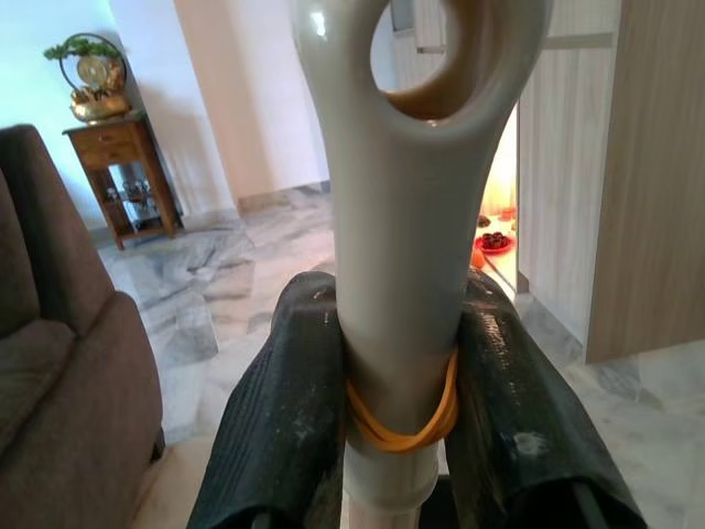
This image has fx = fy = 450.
excess range of the spot at (x=573, y=349) relative to the spot at (x=58, y=339) - 16.0 inches
excess range of the spot at (x=539, y=123) relative to the spot at (x=636, y=435) - 8.7 inches
excess range of the spot at (x=535, y=129) relative to the spot at (x=625, y=176) - 10.2 inches
camera-to-spot at (x=436, y=283) distance - 2.5 inches
spatial distance the spot at (x=436, y=283) to the spot at (x=539, y=123) - 48.4 inches
Euclidean distance the spot at (x=625, y=176) to the spot at (x=573, y=349) - 19.3 inches
the spot at (x=58, y=339) → the spot at (x=636, y=435) length - 44.6 inches
